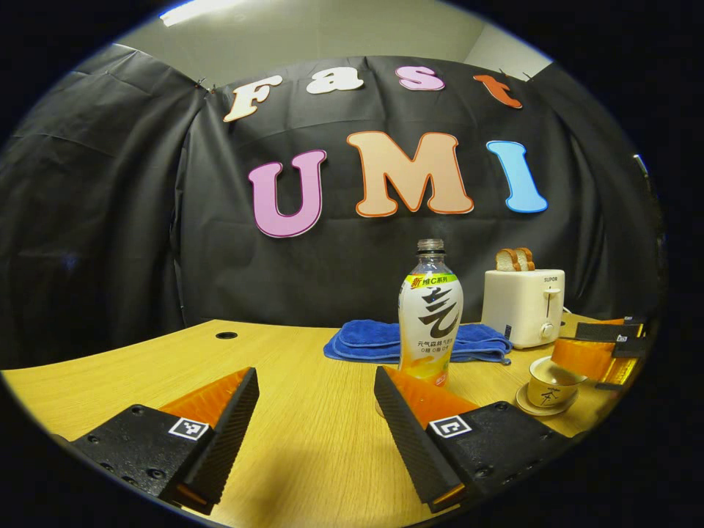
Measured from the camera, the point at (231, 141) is eighty-two centimetres away.
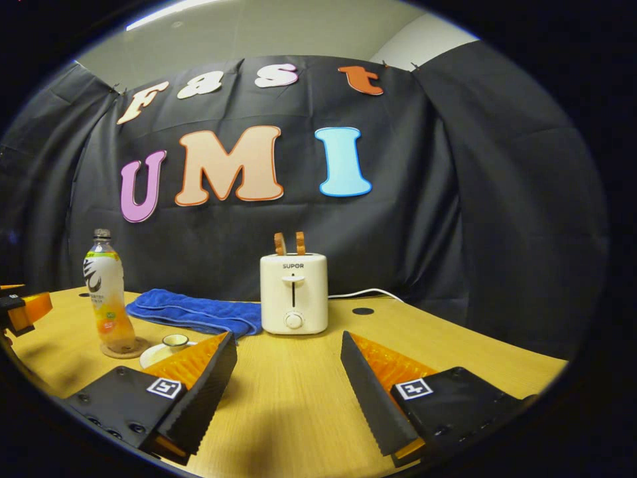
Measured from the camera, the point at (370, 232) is seventy-one centimetres away.
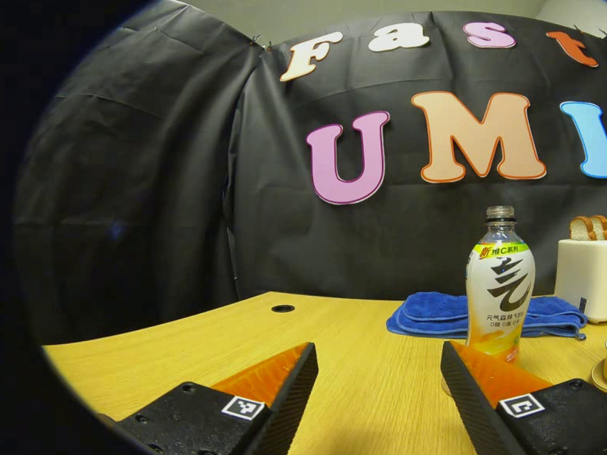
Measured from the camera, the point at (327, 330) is forty-five centimetres away.
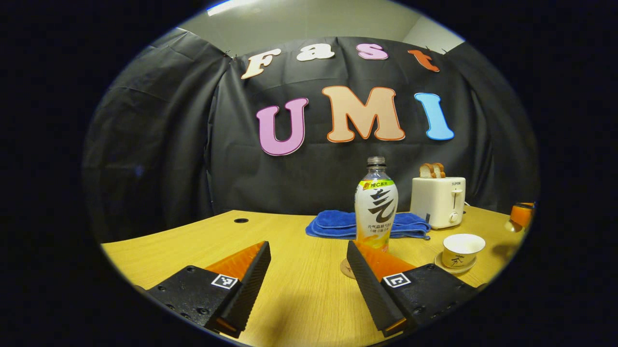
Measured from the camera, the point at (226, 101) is eighty-one centimetres away.
